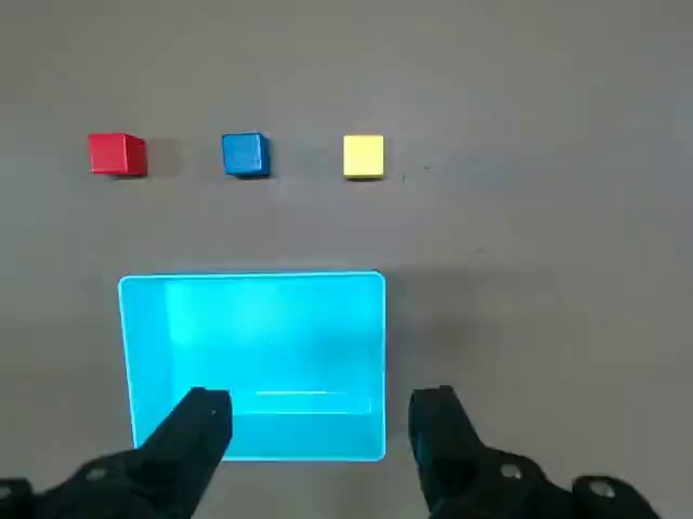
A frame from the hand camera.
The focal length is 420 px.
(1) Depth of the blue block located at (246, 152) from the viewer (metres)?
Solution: 0.523 metres.
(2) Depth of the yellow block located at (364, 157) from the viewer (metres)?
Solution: 0.521 metres.
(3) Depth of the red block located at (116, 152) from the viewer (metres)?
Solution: 0.528 metres.
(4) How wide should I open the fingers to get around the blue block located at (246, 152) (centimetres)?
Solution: 6.0 centimetres.
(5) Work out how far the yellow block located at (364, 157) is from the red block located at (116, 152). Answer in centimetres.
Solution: 31.5 centimetres.
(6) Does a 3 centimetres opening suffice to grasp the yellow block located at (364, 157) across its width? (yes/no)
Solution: No.
